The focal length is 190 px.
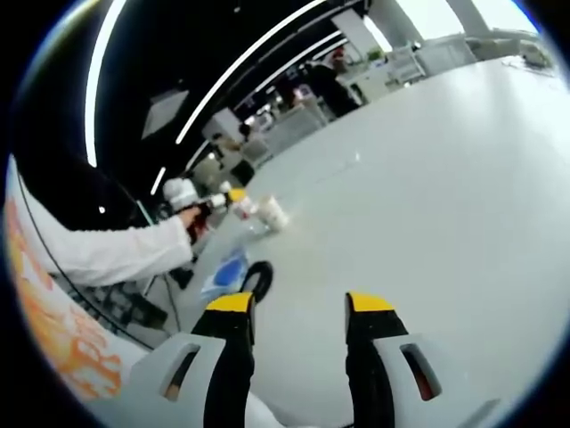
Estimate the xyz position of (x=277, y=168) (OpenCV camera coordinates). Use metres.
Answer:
(-0.093, -0.203, 0.954)

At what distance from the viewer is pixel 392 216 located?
0.926 ft

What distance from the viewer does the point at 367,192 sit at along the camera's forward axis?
0.369 meters

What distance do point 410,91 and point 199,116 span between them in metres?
4.999

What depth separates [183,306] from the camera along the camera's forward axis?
1.713 ft

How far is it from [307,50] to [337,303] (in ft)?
18.765

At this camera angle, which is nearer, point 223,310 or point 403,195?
point 223,310

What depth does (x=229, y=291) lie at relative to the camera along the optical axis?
1.152 ft

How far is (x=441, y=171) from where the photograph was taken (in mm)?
263

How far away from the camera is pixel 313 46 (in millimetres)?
3839

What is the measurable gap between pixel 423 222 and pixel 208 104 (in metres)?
5.348

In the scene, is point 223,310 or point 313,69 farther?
point 313,69

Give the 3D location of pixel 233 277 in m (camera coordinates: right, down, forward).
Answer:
(-0.144, 0.161, 0.404)

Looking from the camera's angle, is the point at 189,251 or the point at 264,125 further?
the point at 264,125

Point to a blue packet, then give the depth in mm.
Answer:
(224, 272), 440 mm

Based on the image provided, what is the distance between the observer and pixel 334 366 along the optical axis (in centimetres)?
16.4

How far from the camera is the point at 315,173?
0.606 metres

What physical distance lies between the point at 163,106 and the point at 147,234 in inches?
132.78
